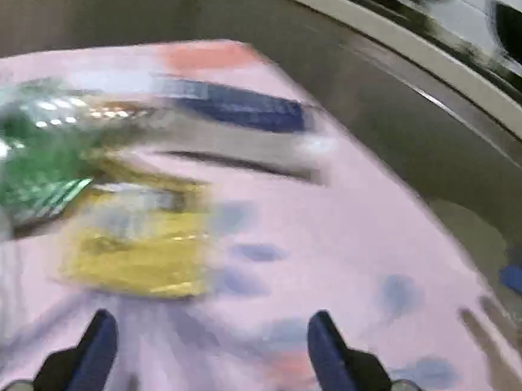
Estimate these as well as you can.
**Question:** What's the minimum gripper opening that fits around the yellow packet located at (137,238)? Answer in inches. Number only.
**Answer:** 3.0

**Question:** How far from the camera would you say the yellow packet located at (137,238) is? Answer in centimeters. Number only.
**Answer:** 20.6

